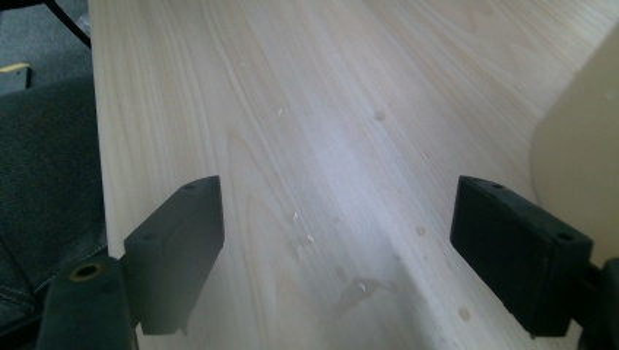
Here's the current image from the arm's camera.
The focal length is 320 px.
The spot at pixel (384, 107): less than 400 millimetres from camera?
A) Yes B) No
A
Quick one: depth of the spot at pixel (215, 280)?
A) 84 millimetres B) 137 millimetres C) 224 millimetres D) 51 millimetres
B
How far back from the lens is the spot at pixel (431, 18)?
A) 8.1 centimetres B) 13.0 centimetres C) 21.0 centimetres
C
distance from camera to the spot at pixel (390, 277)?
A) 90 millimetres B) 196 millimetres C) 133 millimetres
C
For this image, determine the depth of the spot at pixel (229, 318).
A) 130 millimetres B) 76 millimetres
A
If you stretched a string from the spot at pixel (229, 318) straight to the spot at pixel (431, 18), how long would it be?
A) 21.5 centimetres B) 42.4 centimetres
A
